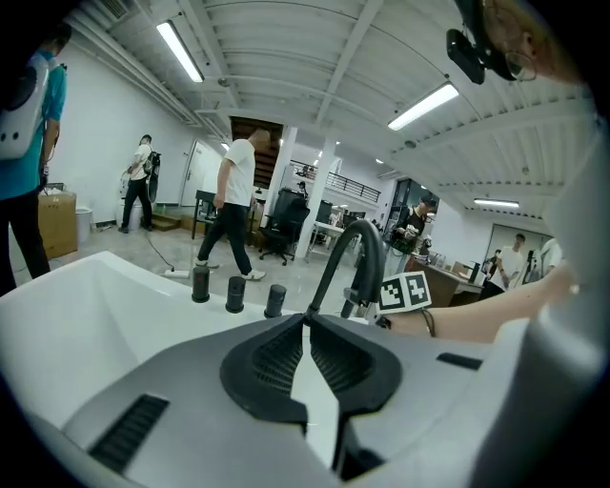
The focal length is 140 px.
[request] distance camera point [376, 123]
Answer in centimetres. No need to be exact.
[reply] 206 centimetres
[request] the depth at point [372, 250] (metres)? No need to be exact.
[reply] 0.16 metres
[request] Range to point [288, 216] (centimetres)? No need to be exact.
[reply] 276 centimetres
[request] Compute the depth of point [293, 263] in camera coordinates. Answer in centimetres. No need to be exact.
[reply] 257 centimetres
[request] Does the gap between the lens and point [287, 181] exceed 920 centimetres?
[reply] no
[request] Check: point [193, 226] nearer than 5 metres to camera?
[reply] yes
